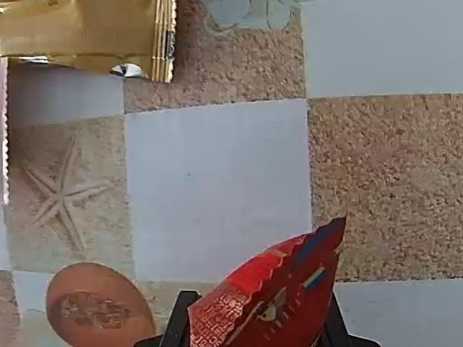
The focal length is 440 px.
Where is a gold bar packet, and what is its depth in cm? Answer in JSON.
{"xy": [115, 24], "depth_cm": 14.1}
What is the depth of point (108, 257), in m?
0.161
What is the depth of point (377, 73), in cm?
13.4
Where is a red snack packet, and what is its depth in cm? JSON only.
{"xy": [253, 332], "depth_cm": 8.8}
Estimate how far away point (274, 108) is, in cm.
14.2
